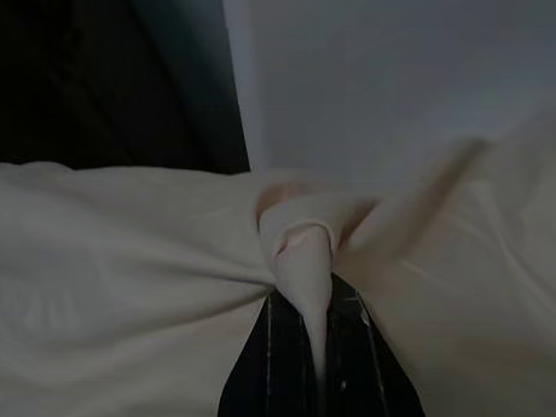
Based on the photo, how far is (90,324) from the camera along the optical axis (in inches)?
5.13

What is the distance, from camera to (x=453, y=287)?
12.6cm

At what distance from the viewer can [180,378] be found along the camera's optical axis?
11.8 cm

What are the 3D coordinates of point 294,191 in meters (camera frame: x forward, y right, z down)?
(0.133, 0.004, -0.004)

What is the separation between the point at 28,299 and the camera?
14.3 centimetres

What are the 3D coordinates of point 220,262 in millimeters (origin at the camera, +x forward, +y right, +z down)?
(122, -14, 13)

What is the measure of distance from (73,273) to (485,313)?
0.363ft

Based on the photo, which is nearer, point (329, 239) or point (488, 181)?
point (329, 239)

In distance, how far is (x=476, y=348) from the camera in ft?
0.377

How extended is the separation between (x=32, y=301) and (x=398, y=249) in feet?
0.345

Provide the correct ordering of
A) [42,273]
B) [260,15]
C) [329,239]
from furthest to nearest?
1. [260,15]
2. [42,273]
3. [329,239]

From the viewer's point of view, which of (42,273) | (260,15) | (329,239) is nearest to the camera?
(329,239)

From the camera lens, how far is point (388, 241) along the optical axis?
12.8 cm

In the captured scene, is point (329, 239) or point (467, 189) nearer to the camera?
point (329, 239)

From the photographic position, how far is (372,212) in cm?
12.9

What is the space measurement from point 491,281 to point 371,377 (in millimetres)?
67

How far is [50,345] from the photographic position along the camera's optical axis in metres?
0.134

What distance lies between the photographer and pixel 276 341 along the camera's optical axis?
84 millimetres

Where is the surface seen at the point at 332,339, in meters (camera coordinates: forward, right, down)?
(0.081, 0.009, 0.022)

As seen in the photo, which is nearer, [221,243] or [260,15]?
[221,243]

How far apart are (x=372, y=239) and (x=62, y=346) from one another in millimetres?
89

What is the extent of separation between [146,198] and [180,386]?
2.19 inches
